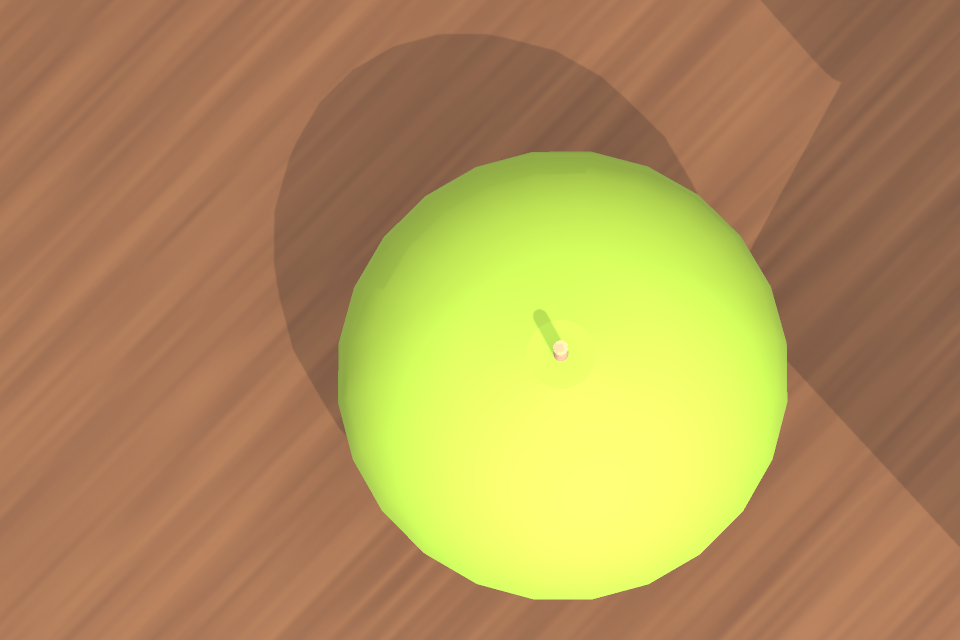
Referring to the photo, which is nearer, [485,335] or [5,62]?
[485,335]

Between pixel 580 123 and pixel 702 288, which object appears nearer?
pixel 702 288

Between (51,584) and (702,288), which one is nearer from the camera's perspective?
(702,288)

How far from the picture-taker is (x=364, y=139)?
0.580 metres

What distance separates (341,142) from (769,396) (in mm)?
112

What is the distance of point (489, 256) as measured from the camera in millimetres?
505

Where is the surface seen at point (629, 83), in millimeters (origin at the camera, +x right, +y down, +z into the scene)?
(30, -47, 580)

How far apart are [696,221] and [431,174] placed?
0.079 m

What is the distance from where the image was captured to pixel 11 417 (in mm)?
576

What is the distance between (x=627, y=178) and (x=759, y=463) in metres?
0.056

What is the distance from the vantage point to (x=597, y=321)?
0.499 m

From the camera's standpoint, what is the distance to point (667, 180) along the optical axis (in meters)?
0.529

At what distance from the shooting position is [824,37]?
22.81 inches

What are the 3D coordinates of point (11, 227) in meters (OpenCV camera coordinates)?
(-0.093, -0.018, 0.580)

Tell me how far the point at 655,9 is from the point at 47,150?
124 millimetres

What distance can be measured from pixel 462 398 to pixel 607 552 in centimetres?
3.8

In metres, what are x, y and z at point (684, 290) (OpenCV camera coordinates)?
(0.035, -0.005, 0.505)

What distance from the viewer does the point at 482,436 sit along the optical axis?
0.500 meters

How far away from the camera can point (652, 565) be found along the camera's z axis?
517mm

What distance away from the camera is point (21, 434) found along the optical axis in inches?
22.66

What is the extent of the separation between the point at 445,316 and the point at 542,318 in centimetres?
1.7
